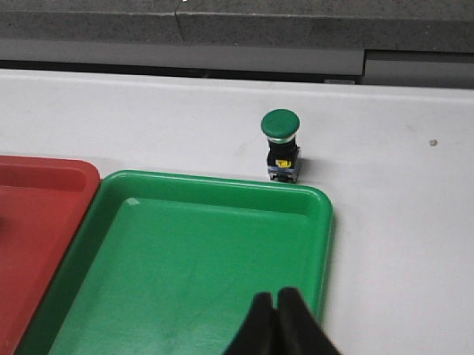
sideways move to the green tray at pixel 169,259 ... 108 mm left
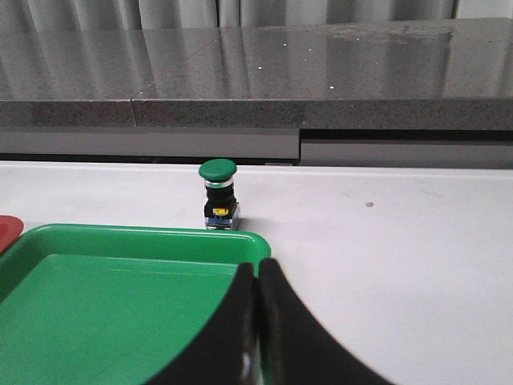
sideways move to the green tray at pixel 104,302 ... 134 mm left
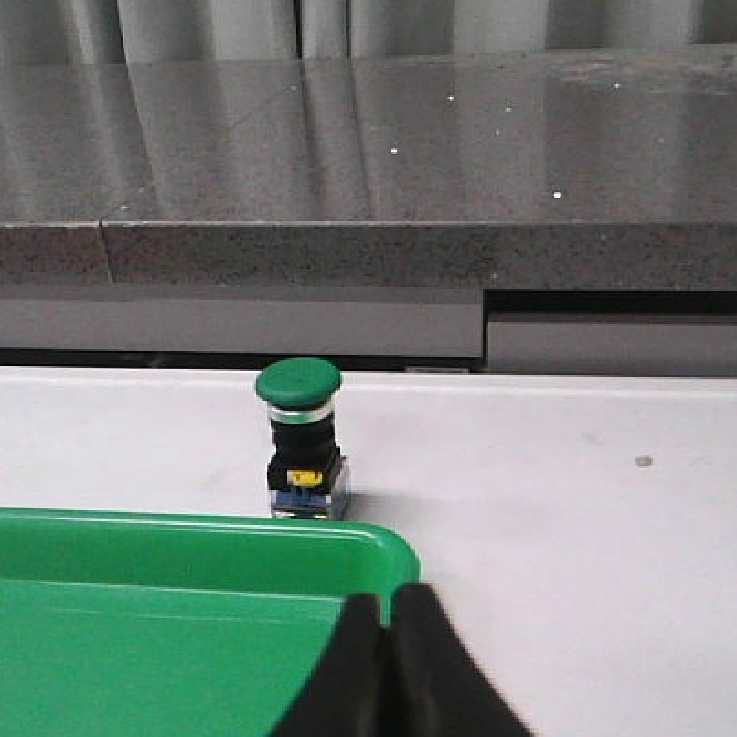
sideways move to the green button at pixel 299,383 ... 40 mm left
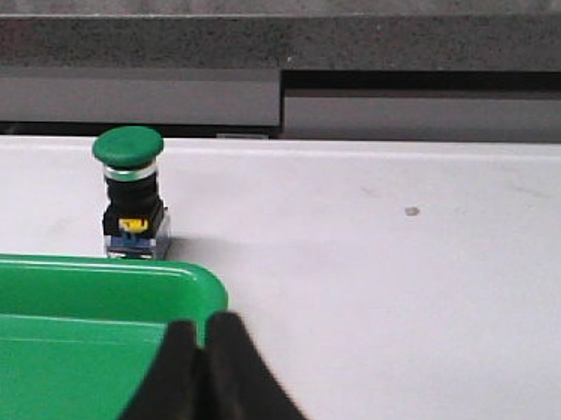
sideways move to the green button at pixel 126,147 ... 42 mm left
